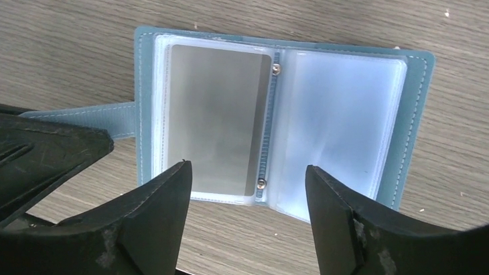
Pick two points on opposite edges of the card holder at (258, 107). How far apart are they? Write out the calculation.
Physical size ≈ 18.1 cm
Edges: (71, 109), (414, 140)
Size in the image = √((414 − 71)² + (140 − 109)²) = 344 px
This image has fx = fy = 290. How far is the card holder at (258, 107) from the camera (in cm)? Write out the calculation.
Depth = focal length × physical size ÷ size in the image = 290 × 18.1 ÷ 344 = 15.3 cm
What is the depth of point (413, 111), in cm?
14.9
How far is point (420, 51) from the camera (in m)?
0.149
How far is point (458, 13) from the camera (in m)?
0.147
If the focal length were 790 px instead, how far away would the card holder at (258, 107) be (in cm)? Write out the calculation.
Depth = focal length × physical size ÷ size in the image = 790 × 18.1 ÷ 344 = 41.6 cm
